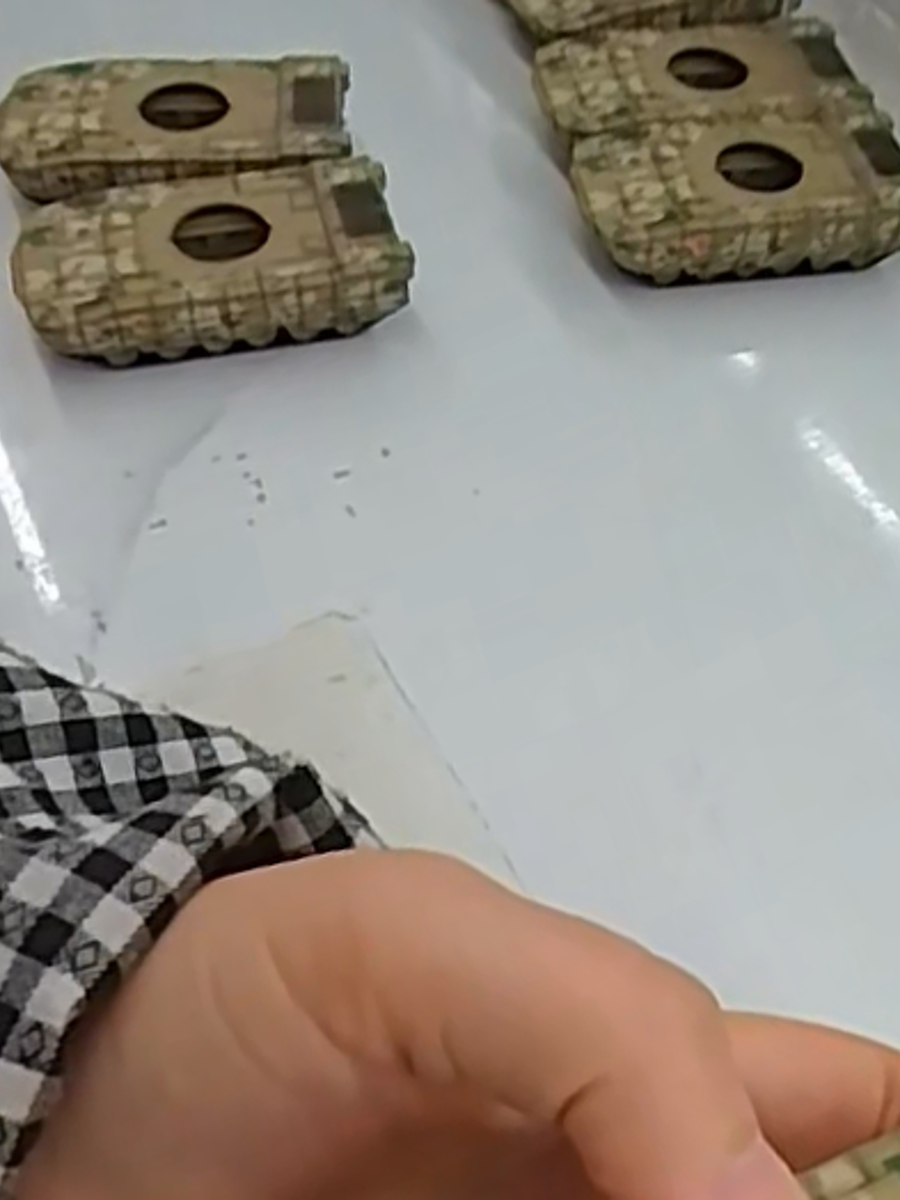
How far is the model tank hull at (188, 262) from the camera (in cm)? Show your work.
Edge pixels: (13, 293), (405, 239)
True size ≈ 10.5 cm
Apparent size = sqrt((405 - 13)^2 + (293 - 239)^2) = 396 px
Focal length ≈ 1320 px
Distance from the camera = focal length * true size / apparent size = 1320 * 10.5 / 396 = 35.0 cm
